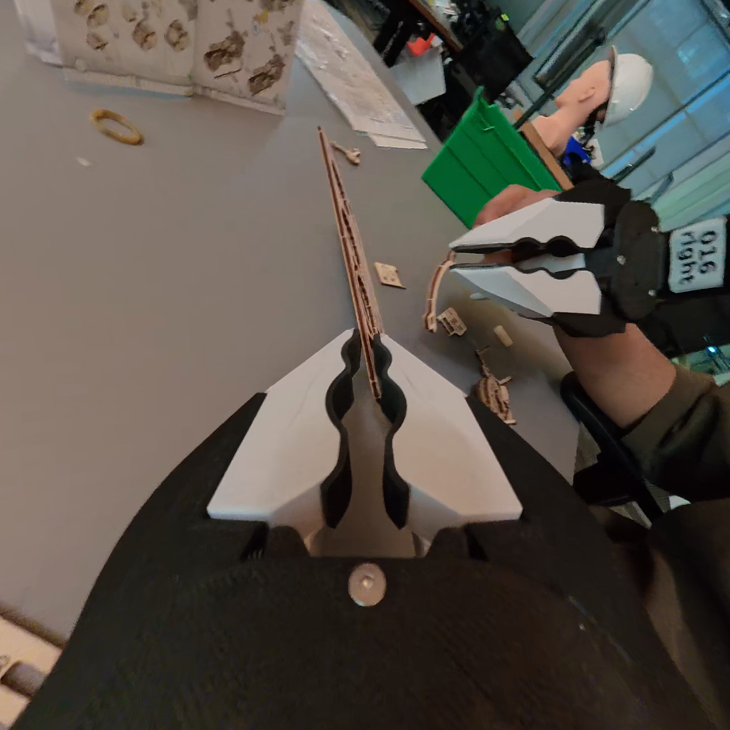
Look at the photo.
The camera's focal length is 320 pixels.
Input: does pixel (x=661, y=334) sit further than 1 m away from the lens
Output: yes
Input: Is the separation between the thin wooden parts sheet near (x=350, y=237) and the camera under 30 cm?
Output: yes
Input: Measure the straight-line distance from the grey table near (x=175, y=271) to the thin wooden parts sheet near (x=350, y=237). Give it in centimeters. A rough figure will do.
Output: My estimate is 9 cm.
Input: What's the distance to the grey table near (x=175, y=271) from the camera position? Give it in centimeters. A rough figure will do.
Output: It's roughly 16 cm from the lens.
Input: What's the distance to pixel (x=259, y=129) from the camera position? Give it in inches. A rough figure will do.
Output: The depth is 10 in.
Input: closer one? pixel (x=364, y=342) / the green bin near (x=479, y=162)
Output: Pixel (x=364, y=342) is closest.
